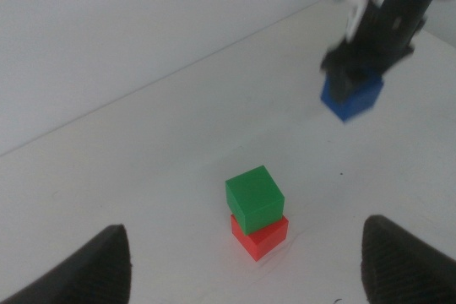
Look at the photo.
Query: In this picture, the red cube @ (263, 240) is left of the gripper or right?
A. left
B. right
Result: B
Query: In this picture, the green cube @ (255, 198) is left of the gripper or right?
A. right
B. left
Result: A
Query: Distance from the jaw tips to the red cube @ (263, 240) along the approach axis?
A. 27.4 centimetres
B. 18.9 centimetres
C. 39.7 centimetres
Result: A
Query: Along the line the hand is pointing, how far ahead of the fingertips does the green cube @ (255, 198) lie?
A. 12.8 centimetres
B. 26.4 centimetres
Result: B
